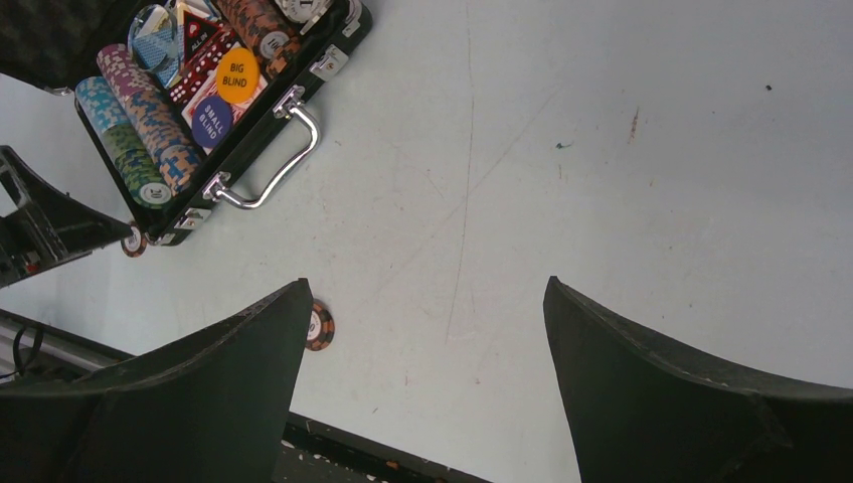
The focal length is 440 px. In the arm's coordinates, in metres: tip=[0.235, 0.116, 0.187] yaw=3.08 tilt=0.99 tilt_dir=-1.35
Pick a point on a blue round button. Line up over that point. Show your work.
Blue round button: at (211, 116)
Going straight down, the gripper lands at: (524, 274)
Error right in the picture: about -0.273 m
Error up in the picture: about 0.141 m
Picture right, in the arm's axes = (cos(yaw), sin(yaw)) = (cos(3.08), sin(3.08)) = (-0.998, 0.062)
Picture up, in the arm's axes = (-sin(yaw), cos(yaw)) = (-0.062, -0.998)
Move = error right * picture right + error up * picture up = -0.273 * (-0.998, 0.062) + 0.141 * (-0.062, -0.998) = (0.264, -0.158) m
Target = tip + move = (0.235, 0.116) + (0.264, -0.158) = (0.499, -0.042) m
Length of the move = sqrt(0.264^2 + (-0.158)^2) = 0.308 m
Lined up to begin with (within 0.02 m)? 0.308 >= 0.02, so no
